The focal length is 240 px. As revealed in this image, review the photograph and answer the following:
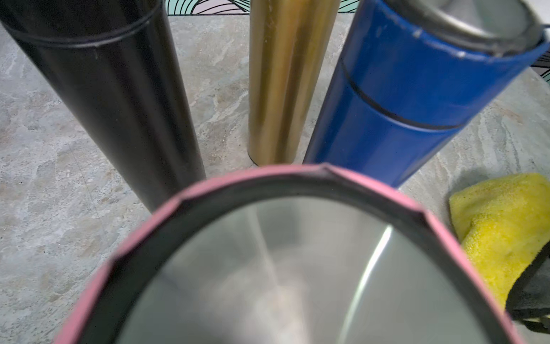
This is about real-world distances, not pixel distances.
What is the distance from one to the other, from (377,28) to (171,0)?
521 millimetres

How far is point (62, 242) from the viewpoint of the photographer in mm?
236

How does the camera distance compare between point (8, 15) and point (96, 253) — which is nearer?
point (8, 15)

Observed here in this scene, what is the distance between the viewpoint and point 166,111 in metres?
0.140

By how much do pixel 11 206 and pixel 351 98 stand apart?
1.139 feet

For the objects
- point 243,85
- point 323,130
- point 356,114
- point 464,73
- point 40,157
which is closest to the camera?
point 464,73

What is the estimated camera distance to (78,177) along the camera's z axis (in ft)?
0.893

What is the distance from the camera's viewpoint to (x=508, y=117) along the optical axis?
0.410 meters

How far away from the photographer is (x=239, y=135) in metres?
0.327

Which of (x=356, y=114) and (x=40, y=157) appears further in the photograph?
(x=40, y=157)

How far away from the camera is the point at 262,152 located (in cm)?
28.0

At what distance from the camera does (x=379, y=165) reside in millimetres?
115

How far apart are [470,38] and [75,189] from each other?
1.131 ft

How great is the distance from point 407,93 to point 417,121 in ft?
0.041

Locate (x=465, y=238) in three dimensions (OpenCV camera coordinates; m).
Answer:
(0.210, 0.069, 0.262)

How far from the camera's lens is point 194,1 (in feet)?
1.562

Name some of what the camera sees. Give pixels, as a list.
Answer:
- pink thermos (270, 292)

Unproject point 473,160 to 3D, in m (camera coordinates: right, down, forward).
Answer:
(0.294, -0.016, 0.354)
